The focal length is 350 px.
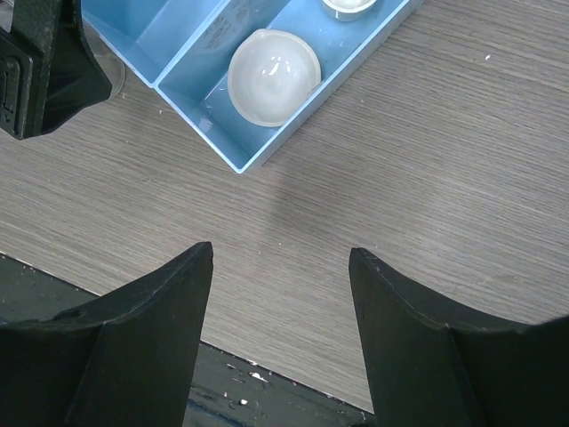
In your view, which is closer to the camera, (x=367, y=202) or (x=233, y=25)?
(x=233, y=25)

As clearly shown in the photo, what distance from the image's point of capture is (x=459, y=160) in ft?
0.840

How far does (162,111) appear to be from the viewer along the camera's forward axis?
0.923 feet

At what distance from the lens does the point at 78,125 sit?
0.292 m

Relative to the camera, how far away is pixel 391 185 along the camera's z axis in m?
0.265

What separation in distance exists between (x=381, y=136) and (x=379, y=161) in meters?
0.019

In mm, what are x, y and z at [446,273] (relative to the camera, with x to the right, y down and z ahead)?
(124, 47, 268)

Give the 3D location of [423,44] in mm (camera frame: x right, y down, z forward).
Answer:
(99, -122, 249)

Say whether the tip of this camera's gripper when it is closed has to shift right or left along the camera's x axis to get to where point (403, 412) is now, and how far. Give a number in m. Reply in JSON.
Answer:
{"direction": "right", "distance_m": 0.032}

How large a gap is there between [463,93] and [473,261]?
125 mm

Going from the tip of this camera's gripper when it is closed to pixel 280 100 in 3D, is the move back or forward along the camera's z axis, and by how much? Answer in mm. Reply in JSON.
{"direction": "forward", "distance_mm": 92}

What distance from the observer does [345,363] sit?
0.944 ft

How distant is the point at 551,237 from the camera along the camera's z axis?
0.254 m

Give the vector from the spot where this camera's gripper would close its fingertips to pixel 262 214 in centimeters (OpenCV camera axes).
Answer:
(-1.6, -1.7, 13.2)

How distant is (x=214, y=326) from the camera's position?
0.299 meters

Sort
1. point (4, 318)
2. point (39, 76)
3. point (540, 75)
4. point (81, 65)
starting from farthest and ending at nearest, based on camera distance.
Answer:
point (4, 318), point (540, 75), point (81, 65), point (39, 76)

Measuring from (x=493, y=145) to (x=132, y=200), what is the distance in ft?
0.945

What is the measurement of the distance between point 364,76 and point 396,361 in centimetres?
22.2

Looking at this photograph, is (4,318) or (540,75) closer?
(540,75)

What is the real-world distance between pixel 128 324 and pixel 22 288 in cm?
33.0

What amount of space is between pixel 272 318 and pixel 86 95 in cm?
21.4

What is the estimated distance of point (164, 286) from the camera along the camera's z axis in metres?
0.096

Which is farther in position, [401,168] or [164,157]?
[164,157]

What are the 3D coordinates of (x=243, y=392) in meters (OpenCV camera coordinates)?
(-0.037, 0.158, 0.304)

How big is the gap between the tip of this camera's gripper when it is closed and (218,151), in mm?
88

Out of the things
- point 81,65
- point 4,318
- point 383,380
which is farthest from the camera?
point 4,318

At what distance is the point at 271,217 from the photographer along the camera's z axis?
280 millimetres
